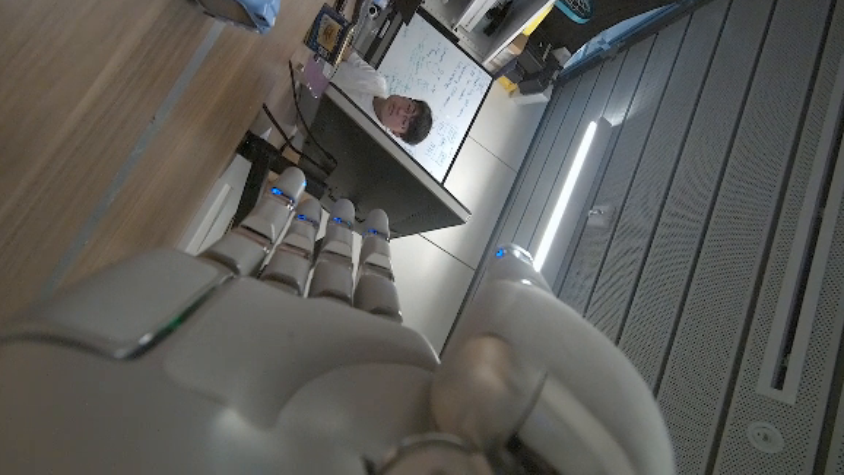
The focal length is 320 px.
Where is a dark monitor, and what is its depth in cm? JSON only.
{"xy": [378, 177], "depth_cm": 71.3}
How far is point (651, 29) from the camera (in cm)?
226.3
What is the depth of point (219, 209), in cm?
61.9
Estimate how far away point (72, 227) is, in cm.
25.5
